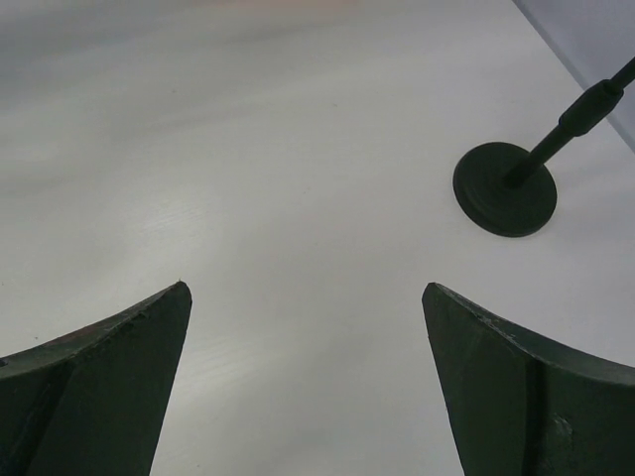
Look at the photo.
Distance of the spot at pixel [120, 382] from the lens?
Depth: 95mm.
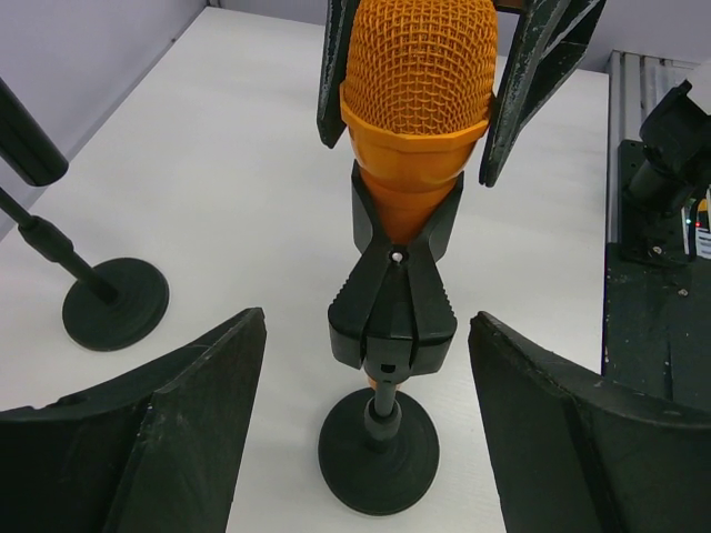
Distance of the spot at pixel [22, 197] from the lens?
Depth: 570mm.
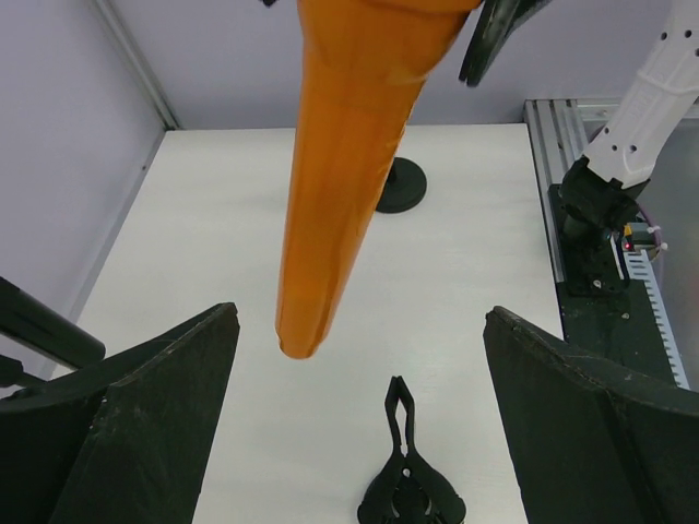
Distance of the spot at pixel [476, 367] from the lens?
Depth: 544mm.
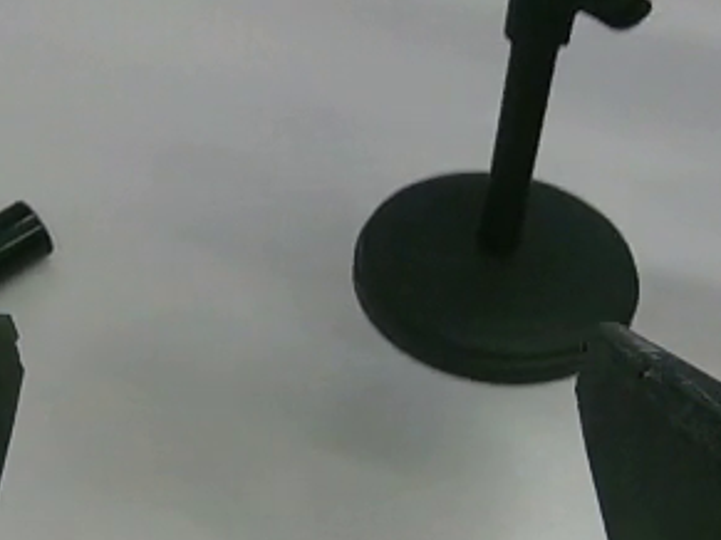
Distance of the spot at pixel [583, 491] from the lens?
Depth: 492mm.
